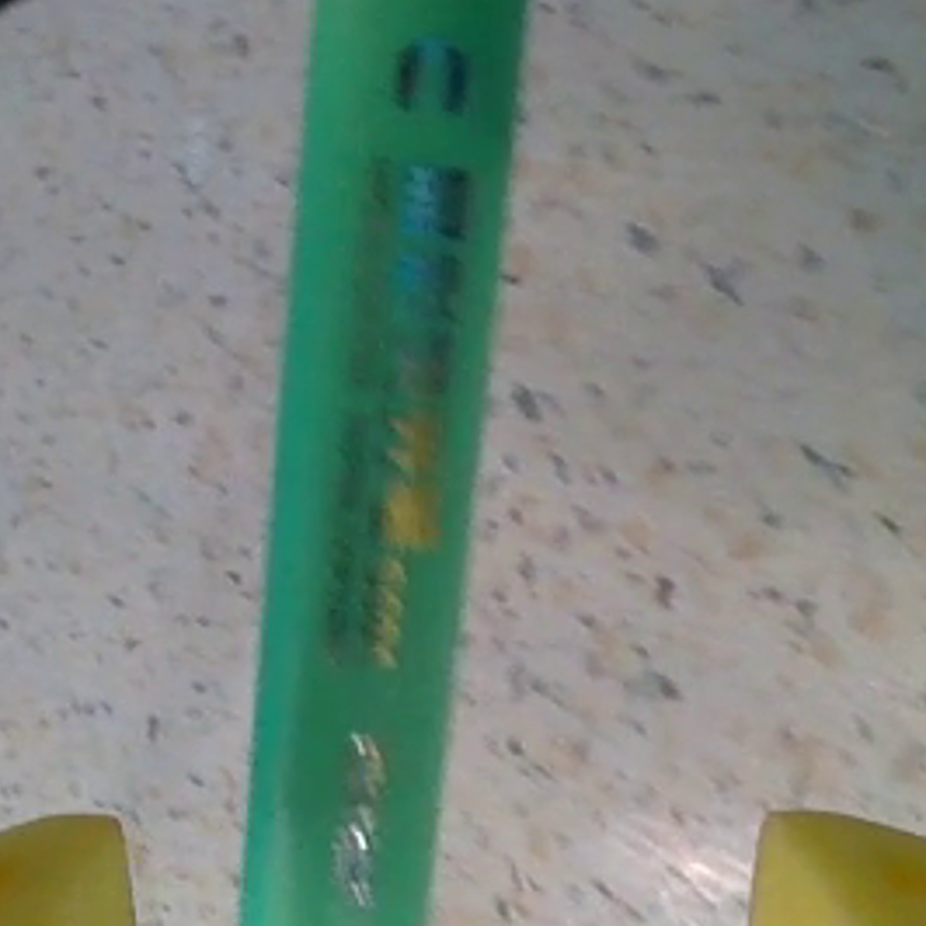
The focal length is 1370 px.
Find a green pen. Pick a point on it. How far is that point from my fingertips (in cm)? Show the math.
Where the fingertips would meet: pixel (439, 882), depth ≈ 9.3 cm
Green pen: pixel (384, 471), depth ≈ 9.6 cm
Ahead = object depth - fingertip depth = 9.6 - 9.3 = 0.3 cm
Right of the fingertips ≈ -0.4 cm
Down from the fingertips ≈ -2.8 cm
Distance = √(ahead² + right² + down²) = √(0.3² + (-0.4)² + (-2.8)²) = 2.8 cm
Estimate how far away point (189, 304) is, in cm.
21.6
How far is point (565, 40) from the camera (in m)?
0.167
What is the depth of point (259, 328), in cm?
20.6
